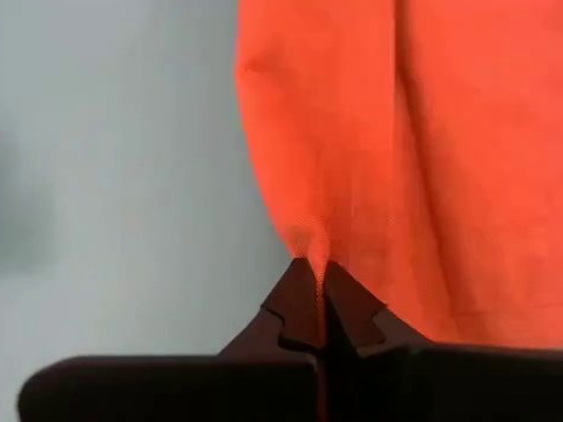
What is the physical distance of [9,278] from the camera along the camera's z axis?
219 mm

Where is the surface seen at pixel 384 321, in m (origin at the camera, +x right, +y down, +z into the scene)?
(0.019, 0.020, 0.069)

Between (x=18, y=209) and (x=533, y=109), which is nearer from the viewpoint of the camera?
(x=533, y=109)

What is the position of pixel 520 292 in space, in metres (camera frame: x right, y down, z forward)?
(0.083, 0.028, 0.133)

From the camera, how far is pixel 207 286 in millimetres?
177

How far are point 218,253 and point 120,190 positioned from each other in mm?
71

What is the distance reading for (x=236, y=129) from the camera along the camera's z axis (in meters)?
0.185

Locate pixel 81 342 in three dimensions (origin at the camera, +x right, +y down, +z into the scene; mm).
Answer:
(-106, 70, 195)

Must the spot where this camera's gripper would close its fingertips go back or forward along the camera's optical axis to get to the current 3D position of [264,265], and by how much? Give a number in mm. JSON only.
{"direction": "forward", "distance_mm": 60}

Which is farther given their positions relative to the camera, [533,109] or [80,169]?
[80,169]

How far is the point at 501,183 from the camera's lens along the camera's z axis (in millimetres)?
139

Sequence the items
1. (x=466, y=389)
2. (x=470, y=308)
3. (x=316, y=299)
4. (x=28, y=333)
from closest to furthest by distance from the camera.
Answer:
(x=466, y=389), (x=316, y=299), (x=470, y=308), (x=28, y=333)

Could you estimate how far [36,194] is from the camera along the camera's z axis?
224mm

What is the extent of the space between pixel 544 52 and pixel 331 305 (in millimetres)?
133

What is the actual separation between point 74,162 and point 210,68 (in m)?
0.099

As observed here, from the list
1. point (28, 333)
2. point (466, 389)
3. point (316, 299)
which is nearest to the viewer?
point (466, 389)

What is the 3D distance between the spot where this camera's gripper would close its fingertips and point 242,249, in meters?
0.070

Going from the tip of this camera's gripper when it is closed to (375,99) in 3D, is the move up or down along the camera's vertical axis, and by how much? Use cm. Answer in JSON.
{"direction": "up", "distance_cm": 6.4}

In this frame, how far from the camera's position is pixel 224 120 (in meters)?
0.189

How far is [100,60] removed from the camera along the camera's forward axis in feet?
0.740

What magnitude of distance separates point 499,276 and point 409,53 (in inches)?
3.64

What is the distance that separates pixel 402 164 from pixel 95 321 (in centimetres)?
17.0

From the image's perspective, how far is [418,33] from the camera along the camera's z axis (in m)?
0.153

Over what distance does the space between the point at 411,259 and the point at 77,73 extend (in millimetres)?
222

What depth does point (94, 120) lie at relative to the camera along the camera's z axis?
21.9 cm

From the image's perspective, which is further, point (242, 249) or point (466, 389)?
point (242, 249)

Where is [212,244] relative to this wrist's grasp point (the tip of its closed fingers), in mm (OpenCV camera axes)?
(-40, -3, 70)
